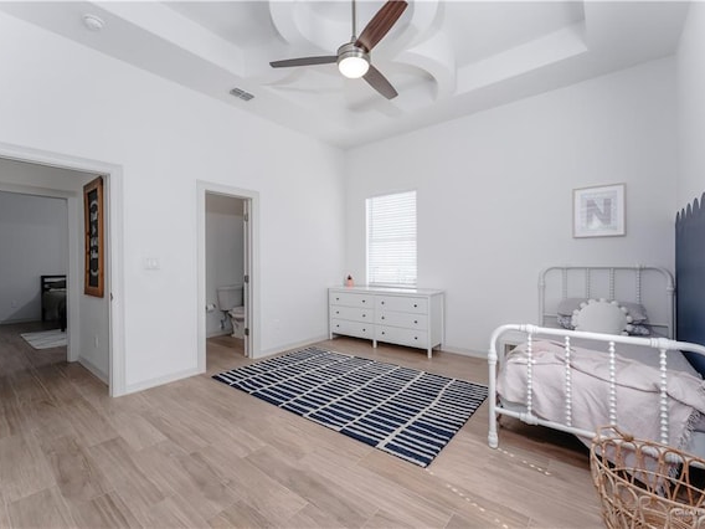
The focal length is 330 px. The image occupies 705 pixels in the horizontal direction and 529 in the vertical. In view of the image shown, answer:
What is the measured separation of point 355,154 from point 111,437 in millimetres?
4476

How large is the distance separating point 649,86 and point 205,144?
4.31 metres

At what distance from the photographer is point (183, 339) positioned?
333 cm

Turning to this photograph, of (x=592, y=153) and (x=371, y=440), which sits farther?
(x=592, y=153)

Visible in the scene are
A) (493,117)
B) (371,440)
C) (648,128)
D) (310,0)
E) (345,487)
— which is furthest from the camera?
(493,117)

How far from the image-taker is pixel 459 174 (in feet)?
13.7

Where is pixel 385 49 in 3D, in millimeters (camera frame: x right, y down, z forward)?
(274, -1799, 2763)

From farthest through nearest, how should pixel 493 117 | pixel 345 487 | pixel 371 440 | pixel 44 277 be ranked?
pixel 44 277 > pixel 493 117 > pixel 371 440 > pixel 345 487

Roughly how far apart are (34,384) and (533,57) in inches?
221

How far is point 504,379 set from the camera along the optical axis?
6.92 ft

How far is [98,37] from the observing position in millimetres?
2571

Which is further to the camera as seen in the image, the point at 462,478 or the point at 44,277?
the point at 44,277

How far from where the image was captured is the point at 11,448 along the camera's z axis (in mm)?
2030

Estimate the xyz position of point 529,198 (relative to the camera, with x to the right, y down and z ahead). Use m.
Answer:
(1.96, -0.74, 3.69)

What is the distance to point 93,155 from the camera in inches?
108

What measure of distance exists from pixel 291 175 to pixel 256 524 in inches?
150

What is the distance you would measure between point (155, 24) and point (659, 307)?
4915 mm

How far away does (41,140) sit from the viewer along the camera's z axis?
248 centimetres

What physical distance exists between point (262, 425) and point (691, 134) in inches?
145

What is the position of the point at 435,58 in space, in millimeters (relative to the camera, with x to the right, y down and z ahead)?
(728, -1813, 2925)

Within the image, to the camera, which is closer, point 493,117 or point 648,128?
point 648,128

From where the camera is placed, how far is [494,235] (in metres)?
3.91

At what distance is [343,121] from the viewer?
4417 millimetres
